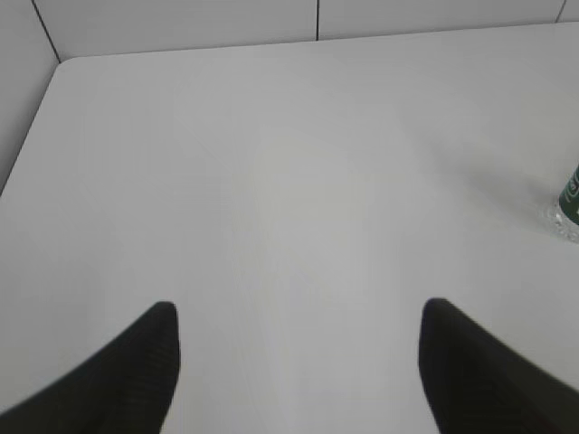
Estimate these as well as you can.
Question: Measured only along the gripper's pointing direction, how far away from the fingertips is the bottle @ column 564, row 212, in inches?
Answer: around 12.5 in

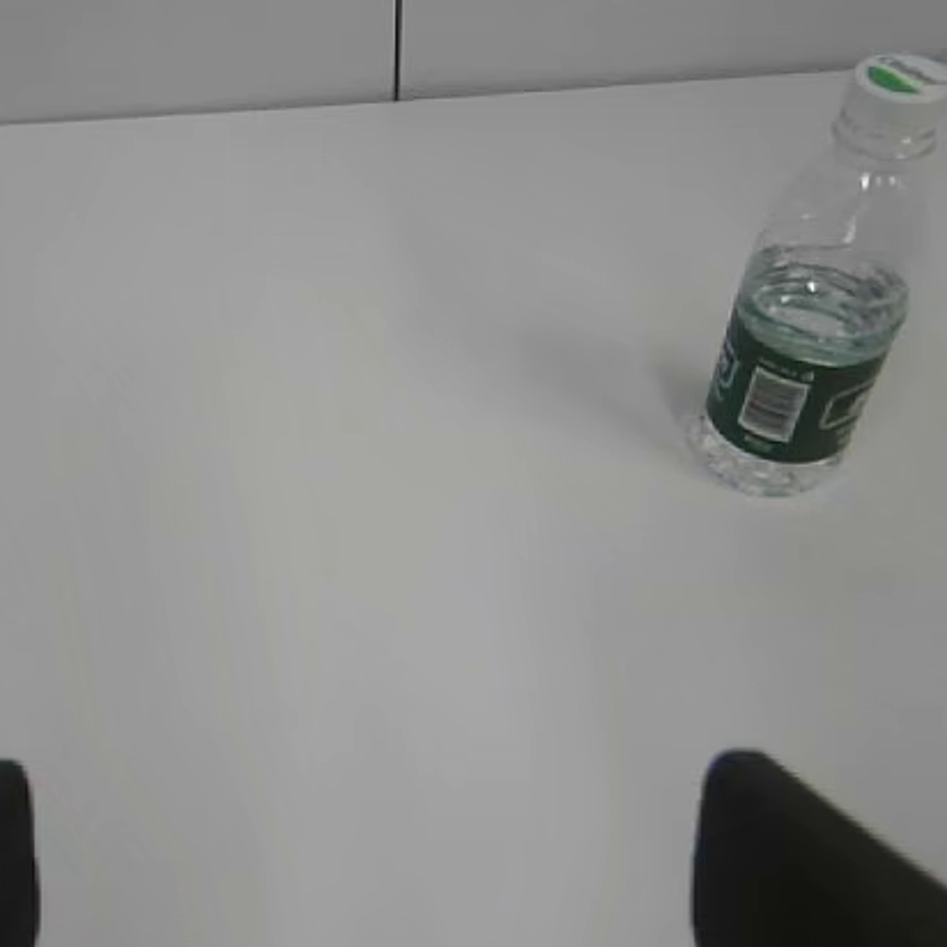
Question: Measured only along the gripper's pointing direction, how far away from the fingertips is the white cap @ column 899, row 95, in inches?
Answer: around 11.6 in

